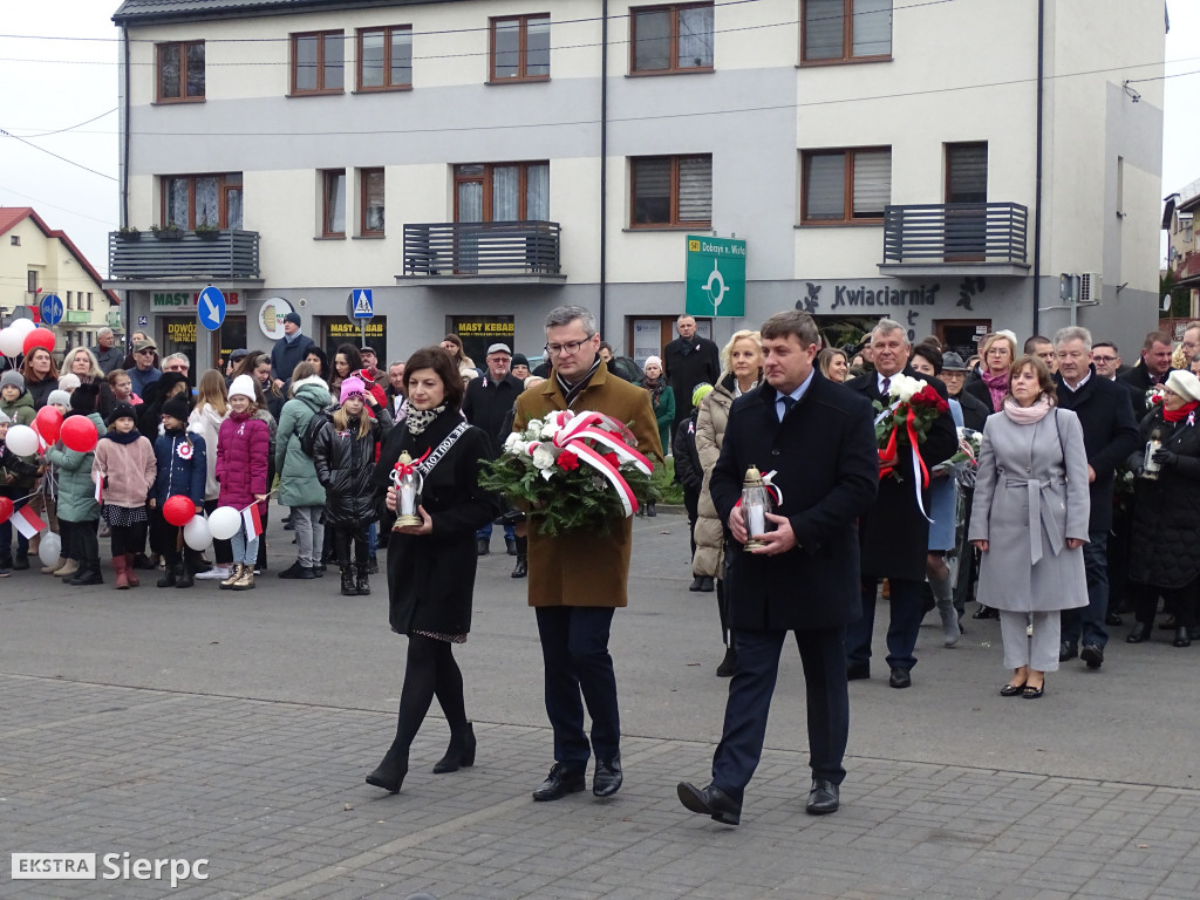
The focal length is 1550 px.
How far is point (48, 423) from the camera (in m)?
14.422
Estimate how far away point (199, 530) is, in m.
13.852
